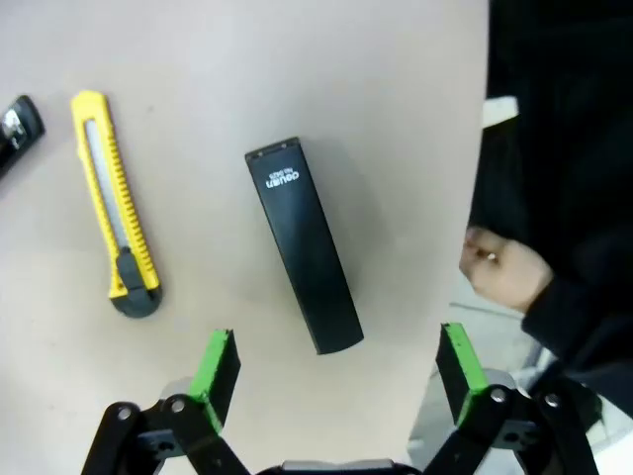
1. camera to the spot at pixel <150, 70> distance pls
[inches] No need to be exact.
The spot at pixel <150, 70> sits about 7 in away.
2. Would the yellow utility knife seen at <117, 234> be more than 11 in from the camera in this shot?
nope
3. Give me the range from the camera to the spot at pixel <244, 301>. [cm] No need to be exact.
Looks like 23 cm.
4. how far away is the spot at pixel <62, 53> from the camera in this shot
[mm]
It's roughly 161 mm from the lens.
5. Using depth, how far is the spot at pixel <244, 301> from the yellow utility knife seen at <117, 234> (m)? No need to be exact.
~0.09 m
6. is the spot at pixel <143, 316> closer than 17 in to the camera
yep
